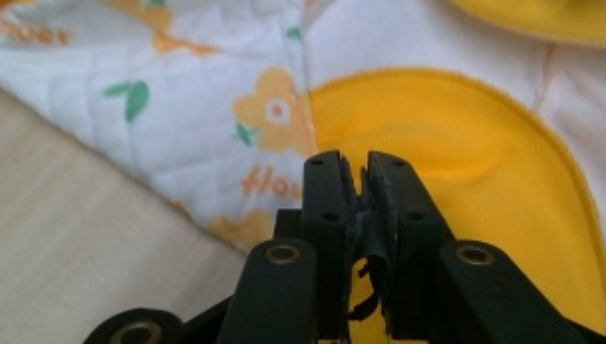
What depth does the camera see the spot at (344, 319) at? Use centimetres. About 8.0 cm.
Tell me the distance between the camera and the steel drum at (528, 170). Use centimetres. I can't find the steel drum in this picture.
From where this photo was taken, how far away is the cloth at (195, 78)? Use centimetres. About 13.7 cm.
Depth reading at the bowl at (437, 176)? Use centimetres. The camera can't see the bowl from here.
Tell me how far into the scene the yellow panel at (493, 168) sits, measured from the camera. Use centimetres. About 12.1 cm.
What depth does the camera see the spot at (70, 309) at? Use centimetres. About 11.6 cm.
